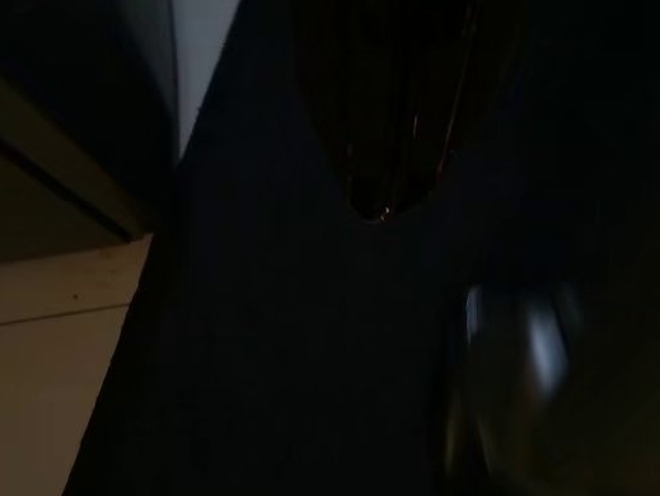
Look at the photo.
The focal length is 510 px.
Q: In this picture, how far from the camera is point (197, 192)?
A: 84.9 cm
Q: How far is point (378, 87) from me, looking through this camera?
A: 7.4 cm
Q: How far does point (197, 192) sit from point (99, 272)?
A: 20.3 cm
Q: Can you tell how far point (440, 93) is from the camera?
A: 7.4 cm
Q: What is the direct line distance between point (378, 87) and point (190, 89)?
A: 92.6 cm
